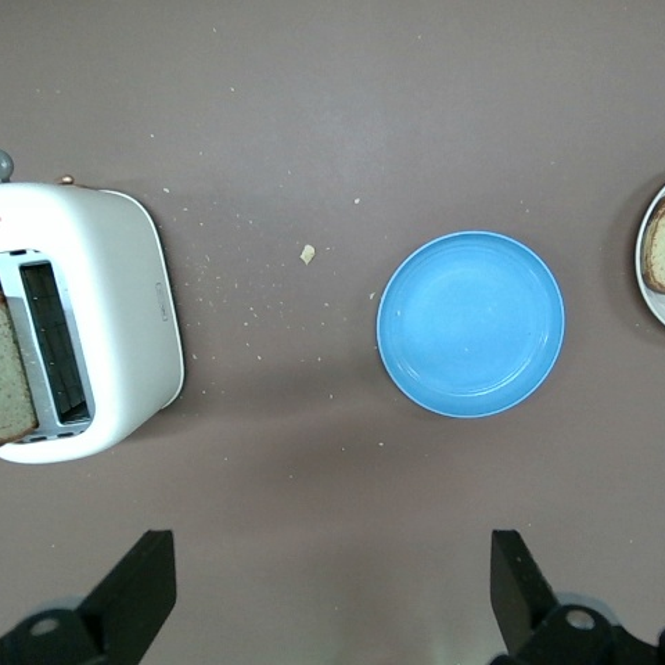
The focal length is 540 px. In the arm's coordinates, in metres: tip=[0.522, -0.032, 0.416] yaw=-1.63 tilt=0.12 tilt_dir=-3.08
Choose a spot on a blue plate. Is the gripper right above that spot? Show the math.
Blue plate: at (470, 317)
Spot straight below the gripper: (353, 313)
Gap right in the image ≈ 0.126 m
Gap up in the image ≈ -0.007 m
Image right, in the arm's axes = (cos(yaw), sin(yaw)) = (cos(-1.63), sin(-1.63)) = (-0.059, -0.998)
Image up, in the arm's axes = (-sin(yaw), cos(yaw)) = (0.998, -0.059)
Move = gap right × image right + gap up × image up = 0.126 × (-0.059, -0.998) + (-0.007) × (0.998, -0.059) = (-0.014, -0.125) m
Target = tip + move = (0.522, -0.032) + (-0.014, -0.125) = (0.508, -0.157) m
Distance to move = √((-0.014)² + (-0.125)²) = 0.126 m
Lined up (within 0.02 m)? 0.126 ≥ 0.02, so no
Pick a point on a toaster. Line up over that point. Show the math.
Toaster: at (74, 256)
Spot straight below the gripper: (353, 313)
Gap right in the image ≈ -0.207 m
Gap up in the image ≈ 0.076 m
Image right, in the arm's axes = (cos(yaw), sin(yaw)) = (cos(-1.63), sin(-1.63)) = (-0.059, -0.998)
Image up, in the arm's axes = (-sin(yaw), cos(yaw)) = (0.998, -0.059)
Move = gap right × image right + gap up × image up = -0.207 × (-0.059, -0.998) + 0.076 × (0.998, -0.059) = (0.088, 0.202) m
Target = tip + move = (0.522, -0.032) + (0.088, 0.202) = (0.610, 0.170) m
Distance to move = √(0.088² + 0.202²) = 0.220 m
Lined up to begin with (within 0.02 m)? 0.220 ≥ 0.02, so no
